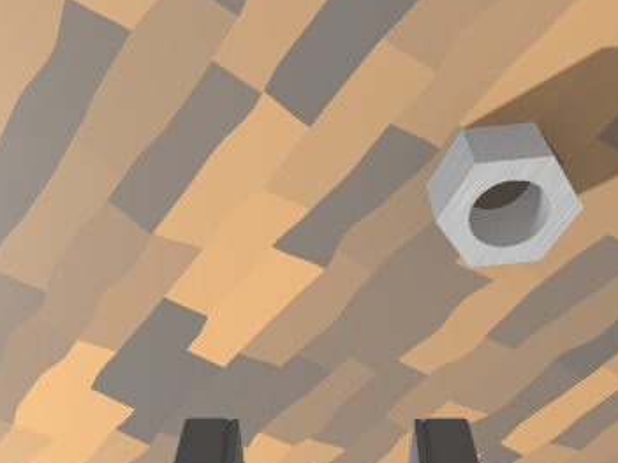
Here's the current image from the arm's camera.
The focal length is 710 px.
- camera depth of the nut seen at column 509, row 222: 6 inches
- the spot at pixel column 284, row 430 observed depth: 8 inches
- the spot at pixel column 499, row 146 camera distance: 5 inches
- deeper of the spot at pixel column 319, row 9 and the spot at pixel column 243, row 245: the spot at pixel column 243, row 245
